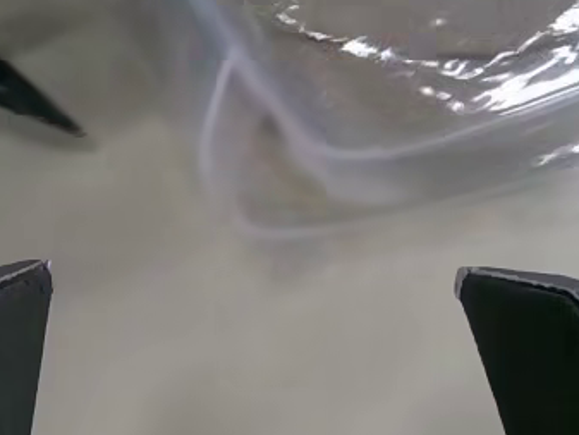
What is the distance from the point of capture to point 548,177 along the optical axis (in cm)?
25.4

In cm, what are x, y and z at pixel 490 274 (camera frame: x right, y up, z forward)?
(2.7, -0.8, 9.7)

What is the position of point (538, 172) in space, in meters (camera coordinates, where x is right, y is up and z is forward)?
(0.087, 0.016, 0.253)

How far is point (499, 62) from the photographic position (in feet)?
0.850

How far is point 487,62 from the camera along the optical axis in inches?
10.12

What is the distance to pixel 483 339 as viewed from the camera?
0.100 metres

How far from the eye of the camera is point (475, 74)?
253 mm

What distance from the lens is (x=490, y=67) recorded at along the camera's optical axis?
0.842 ft

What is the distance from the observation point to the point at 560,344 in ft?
0.260

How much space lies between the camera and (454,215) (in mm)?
232

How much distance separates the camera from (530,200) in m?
0.247
